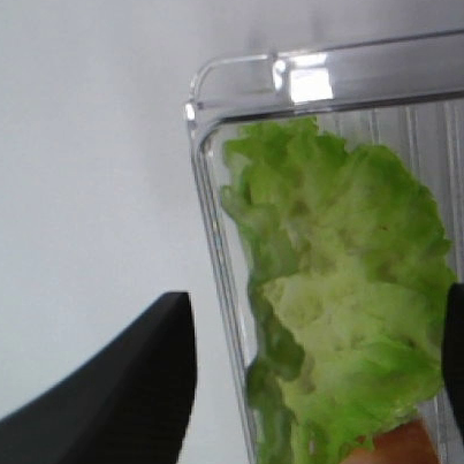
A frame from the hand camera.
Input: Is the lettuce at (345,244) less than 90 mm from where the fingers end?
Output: yes
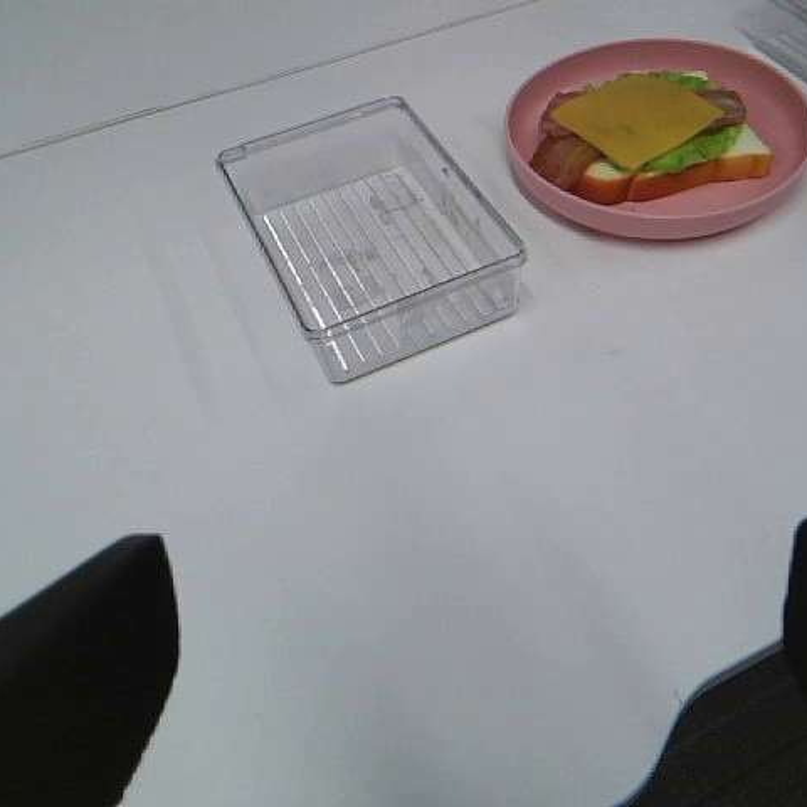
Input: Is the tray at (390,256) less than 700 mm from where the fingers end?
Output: yes
